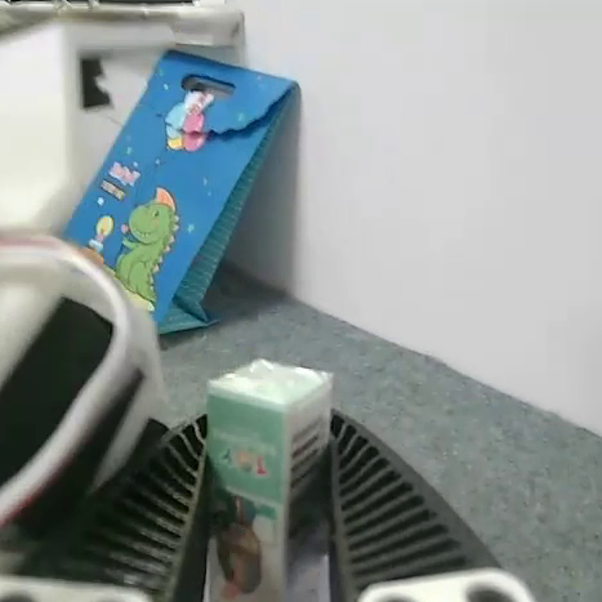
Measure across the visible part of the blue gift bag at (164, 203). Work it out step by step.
True size: about 24.0 cm
Opposite edges: (131, 289), (220, 64)
Size in pixels = sqrt((220 - 131)^2 + (289 - 64)^2) = 242 px
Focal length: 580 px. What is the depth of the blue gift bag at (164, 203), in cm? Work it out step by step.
Distance from the camera = focal length * true size / size in pixels = 580 * 24.0 / 242 = 57.5 cm
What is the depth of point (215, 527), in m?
0.106
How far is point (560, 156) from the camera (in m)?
0.391
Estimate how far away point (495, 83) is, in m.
0.405
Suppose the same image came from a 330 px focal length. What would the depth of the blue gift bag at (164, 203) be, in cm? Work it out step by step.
Distance from the camera = focal length * true size / size in pixels = 330 * 24.0 / 242 = 32.7 cm
